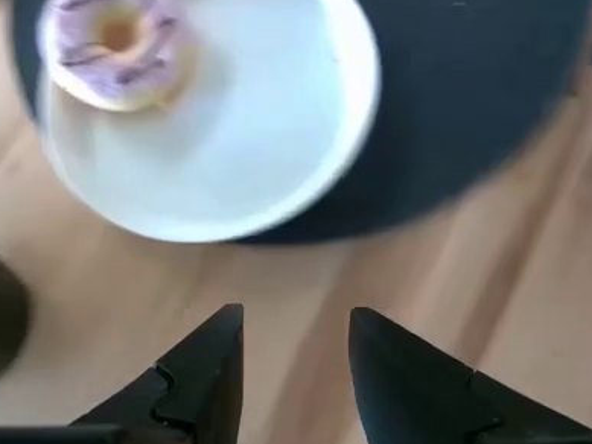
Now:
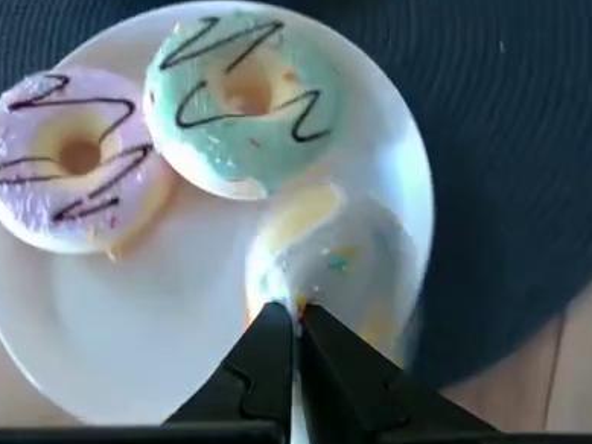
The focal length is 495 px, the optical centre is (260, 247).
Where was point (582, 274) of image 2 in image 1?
[477, 173]
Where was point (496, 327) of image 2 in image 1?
[408, 200]
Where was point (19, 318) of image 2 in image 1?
[67, 144]
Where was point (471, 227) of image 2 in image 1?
[406, 130]
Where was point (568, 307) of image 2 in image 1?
[462, 195]
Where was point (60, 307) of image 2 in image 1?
[97, 143]
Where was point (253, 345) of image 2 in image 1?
on the gripper
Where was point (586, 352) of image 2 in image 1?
[468, 226]
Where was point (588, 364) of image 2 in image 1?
[467, 234]
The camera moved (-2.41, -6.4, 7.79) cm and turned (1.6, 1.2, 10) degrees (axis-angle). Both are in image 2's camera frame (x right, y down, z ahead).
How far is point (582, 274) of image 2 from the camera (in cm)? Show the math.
Match in image 1: (477, 173)
Lens distortion: small
Corrected for the turn = (477, 173) rotated by (-1.6, -1.2, -10) degrees = (449, 152)
Disparity in x = 449 - 582 = -133 px
Pixels from centre = 449 - 260 = 189 px
Depth = (focal length * move right - pixels from centre * move ahead) / disparity = (495 * (-2.41) - 189 * 7.79) / (-133) = (-1192.95 - 1472.31) / (-133) = -2665.26 / (-133) = 20.0 cm
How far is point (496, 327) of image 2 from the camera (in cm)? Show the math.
Match in image 1: (408, 200)
Lens distortion: small
Corrected for the turn = (408, 200) rotated by (-1.6, -1.2, -10) degrees = (387, 190)
Disparity in y = 190 - 327 = -137 px
Pixels from centre = 190 - 247 = -57 px
Depth = (focal length * move down - pixels from centre * move ahead) / disparity = (495 * (-6.4) - (-57) * 7.79) / (-137) = (-3168 - (-444.03)) / (-137) = -2723.97 / (-137) = 19.9 cm
